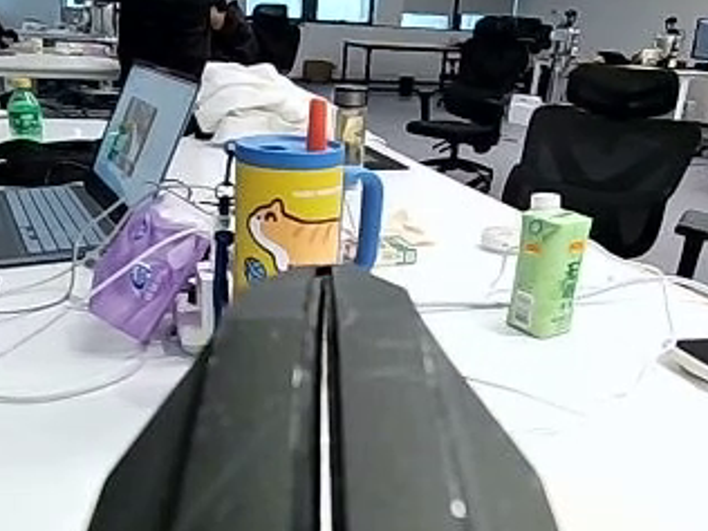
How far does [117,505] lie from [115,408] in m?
0.498

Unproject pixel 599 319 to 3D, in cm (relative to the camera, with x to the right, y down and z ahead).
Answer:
(26.4, 5.7, 75.5)

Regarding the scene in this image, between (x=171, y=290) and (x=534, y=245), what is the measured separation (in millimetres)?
352

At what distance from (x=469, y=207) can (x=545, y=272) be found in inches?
19.88

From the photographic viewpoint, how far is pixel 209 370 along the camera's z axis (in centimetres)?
7.0

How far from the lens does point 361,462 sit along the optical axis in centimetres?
6.2

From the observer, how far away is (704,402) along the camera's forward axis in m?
0.606

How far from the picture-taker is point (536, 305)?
69.2 centimetres

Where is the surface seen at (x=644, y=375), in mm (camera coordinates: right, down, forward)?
(264, 100, 643)

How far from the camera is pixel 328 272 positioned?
0.301 ft

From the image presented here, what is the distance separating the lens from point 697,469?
511 millimetres

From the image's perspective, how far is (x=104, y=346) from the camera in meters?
0.616

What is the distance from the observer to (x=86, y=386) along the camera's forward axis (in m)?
0.547

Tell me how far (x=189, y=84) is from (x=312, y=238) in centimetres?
46.3

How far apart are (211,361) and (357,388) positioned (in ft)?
0.052

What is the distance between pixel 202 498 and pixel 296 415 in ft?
0.040

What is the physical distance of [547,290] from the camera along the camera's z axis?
2.243 ft

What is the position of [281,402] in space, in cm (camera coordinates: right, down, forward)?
(-0.7, 1.3, 6.7)
